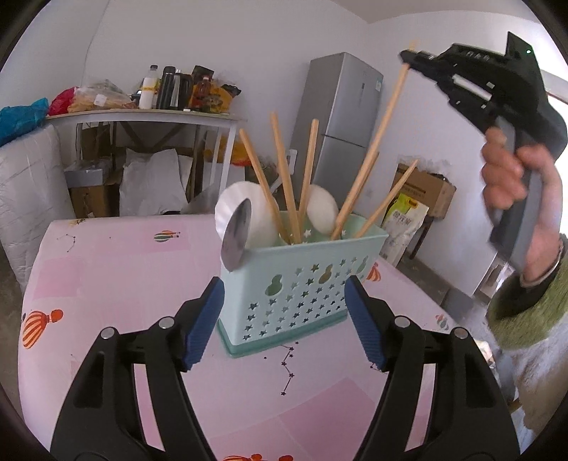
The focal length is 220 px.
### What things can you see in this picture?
There is a container of utensils on a patterned table, black gripper fingers, a hand holding a black device, a refrigerator, a cardboard box and a cluttered table at the back.

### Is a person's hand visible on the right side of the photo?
Yes, a hand is visible on the right.

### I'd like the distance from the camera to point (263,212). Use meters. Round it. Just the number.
0.20

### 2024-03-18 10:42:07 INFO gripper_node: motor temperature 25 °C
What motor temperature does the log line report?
25 °C

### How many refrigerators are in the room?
There is one refrigerator.

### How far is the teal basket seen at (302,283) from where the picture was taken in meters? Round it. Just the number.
0.20

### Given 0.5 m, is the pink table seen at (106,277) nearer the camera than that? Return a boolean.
true

